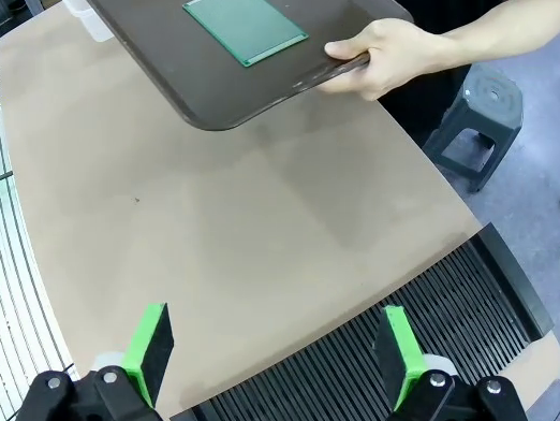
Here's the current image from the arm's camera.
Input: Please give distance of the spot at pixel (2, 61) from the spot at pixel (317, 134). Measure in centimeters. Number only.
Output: 71.4
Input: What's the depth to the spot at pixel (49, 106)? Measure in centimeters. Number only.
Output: 60.7
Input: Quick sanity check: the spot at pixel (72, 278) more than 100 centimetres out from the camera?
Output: no
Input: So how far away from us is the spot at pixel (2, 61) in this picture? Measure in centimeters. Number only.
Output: 66.1
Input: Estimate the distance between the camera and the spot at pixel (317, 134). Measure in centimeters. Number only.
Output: 58.5
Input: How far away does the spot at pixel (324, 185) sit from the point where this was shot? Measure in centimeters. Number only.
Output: 55.2
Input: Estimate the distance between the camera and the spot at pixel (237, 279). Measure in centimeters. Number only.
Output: 49.7
